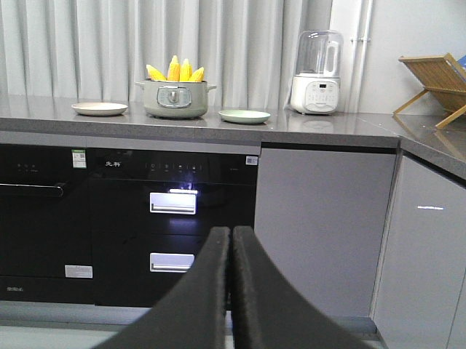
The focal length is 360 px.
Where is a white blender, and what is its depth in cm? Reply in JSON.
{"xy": [316, 79], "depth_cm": 158.4}
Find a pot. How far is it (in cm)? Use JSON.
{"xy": [175, 99], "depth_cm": 127.2}
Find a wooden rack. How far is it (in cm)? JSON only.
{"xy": [442, 75], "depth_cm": 146.4}
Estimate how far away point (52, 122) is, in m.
1.20
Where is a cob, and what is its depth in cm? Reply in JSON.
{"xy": [173, 70], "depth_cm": 143.4}
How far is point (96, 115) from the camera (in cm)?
129.3
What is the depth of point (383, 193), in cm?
127.1
